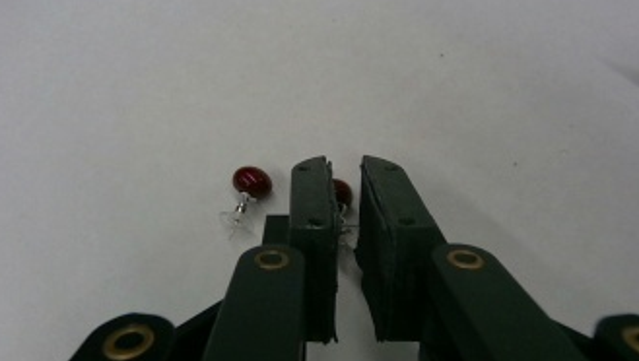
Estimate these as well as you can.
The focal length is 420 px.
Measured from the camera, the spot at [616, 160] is 11.8 cm away.
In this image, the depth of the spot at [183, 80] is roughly 14.7 cm.
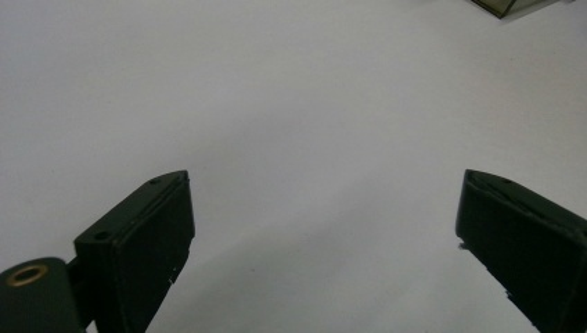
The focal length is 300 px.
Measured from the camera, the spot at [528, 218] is 6.7 cm away.
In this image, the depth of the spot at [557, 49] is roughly 24.4 cm.
